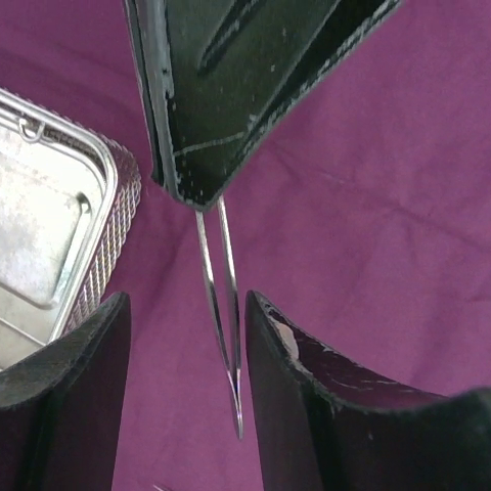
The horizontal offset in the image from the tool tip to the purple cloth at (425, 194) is 13.5 cm right.
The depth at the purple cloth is 25.0 cm.
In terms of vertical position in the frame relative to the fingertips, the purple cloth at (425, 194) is further up.
